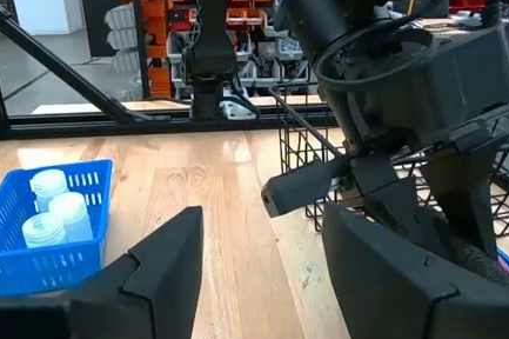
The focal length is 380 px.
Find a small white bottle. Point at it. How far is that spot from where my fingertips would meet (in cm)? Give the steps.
Where the fingertips would meet: pixel (262, 218), depth ≈ 10.9 cm
Small white bottle: pixel (49, 180), depth ≈ 38.8 cm
Ahead = object depth - fingertip depth = 38.8 - 10.9 = 27.9 cm
Right of the fingertips ≈ -19.1 cm
Down from the fingertips ≈ 0.9 cm
Total distance = sqrt(ahead^2 + right^2 + down^2) = sqrt(27.9^2 + (-19.1)^2 + 0.9^2) = 33.8 cm
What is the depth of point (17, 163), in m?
0.566
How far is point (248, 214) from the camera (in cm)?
43.6
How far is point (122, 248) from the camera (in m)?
0.385
